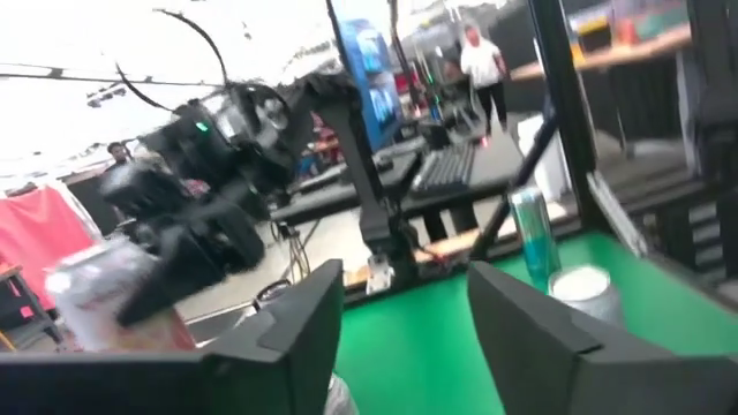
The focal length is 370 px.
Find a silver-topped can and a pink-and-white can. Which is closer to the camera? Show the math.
Silver-topped can: at (526, 197), depth ≈ 57.9 cm
Pink-and-white can: at (93, 281), depth ≈ 26.4 cm
Comparison: 26.4 < 57.9
Closer: pink-and-white can
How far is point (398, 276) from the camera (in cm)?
73.2
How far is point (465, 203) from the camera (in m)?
0.999
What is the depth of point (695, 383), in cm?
4.0
